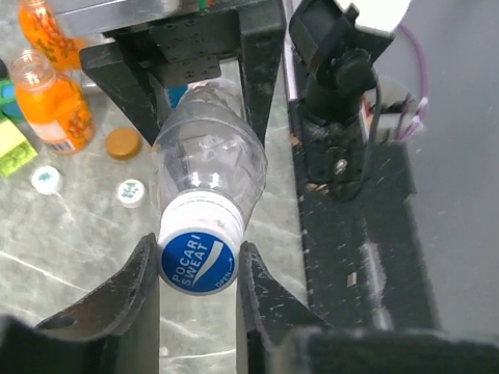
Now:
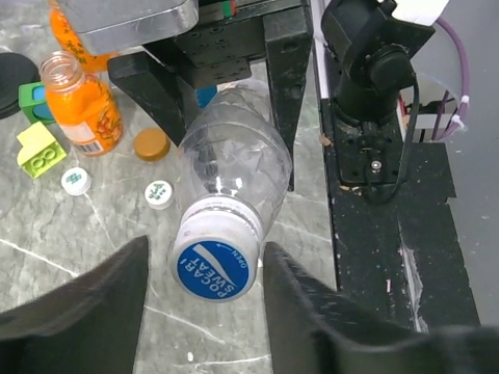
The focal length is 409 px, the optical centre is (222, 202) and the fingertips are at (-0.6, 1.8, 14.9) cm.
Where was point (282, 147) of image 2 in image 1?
[257, 142]
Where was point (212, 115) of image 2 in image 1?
[187, 112]
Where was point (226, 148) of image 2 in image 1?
[204, 143]
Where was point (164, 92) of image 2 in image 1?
[137, 86]
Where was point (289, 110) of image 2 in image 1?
[261, 106]
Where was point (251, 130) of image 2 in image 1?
[227, 126]
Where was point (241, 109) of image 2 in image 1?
[216, 106]
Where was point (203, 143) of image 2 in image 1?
[180, 139]
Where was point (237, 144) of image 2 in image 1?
[216, 140]
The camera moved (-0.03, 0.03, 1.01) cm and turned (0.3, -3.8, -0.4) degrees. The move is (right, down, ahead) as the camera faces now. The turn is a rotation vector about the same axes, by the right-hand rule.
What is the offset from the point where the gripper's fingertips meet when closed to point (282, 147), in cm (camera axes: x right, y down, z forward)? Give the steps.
Match in image 1: (257, 142)
Lens distortion: small
With the camera's turn undone = (257, 142) rotated by (-0.3, 3.8, 0.4) degrees = (285, 144)
Disparity in x = 285 - 282 = 3 px, too small to triangulate
Depth by eye ≈ 19.0 cm
Right of the camera = (x - centre x) * depth / focal length = (282 - 222) * 19.0 / 409 = 2.8 cm
Down from the camera = (y - centre y) * depth / focal length = (147 - 202) * 19.0 / 409 = -2.6 cm
From the fingertips = (right, down, depth) - fingertips = (2.8, -2.6, 19.0) - (-0.6, 1.8, 14.9) = (3.4, -4.4, 4.1) cm
Would the fingertips close on that exact spot? no
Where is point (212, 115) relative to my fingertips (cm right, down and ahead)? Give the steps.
Match in image 1: (187, 112)
Lens distortion: small
With the camera's turn undone = (187, 112) rotated by (-0.3, 3.8, 0.4) degrees = (215, 114)
Disparity in x = 215 - 212 = 3 px, too small to triangulate
Depth by eye ≈ 19.1 cm
Right of the camera = (x - centre x) * depth / focal length = (212 - 222) * 19.1 / 409 = -0.5 cm
Down from the camera = (y - centre y) * depth / focal length = (115 - 202) * 19.1 / 409 = -4.1 cm
From the fingertips = (right, down, depth) - fingertips = (-0.5, -4.1, 19.1) - (-0.6, 1.8, 14.9) = (0.1, -5.9, 4.2) cm
Would the fingertips close on that exact spot? no
